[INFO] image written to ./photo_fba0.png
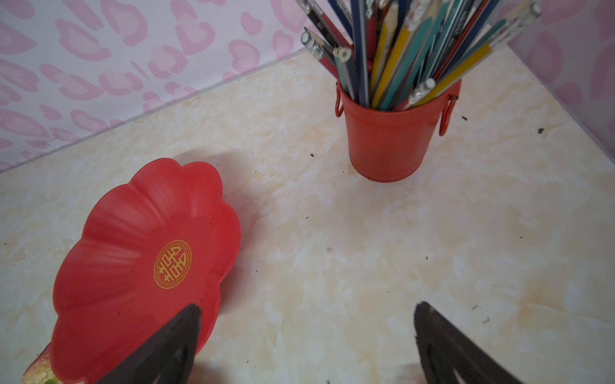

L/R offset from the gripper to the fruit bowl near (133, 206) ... 244mm left
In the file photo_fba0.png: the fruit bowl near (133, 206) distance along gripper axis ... 209mm
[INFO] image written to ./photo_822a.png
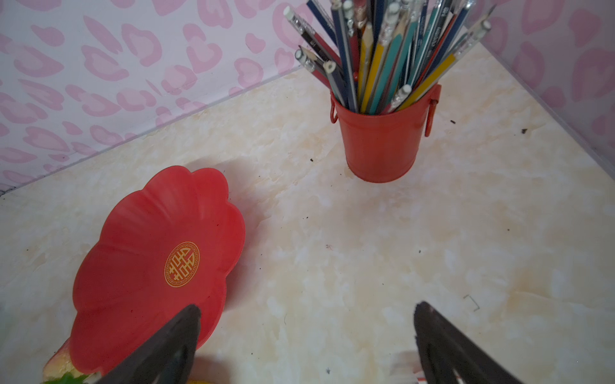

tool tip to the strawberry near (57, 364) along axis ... 81mm
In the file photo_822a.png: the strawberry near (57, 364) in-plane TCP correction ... 288mm left / 193mm down
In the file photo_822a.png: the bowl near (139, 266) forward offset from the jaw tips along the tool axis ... 182mm
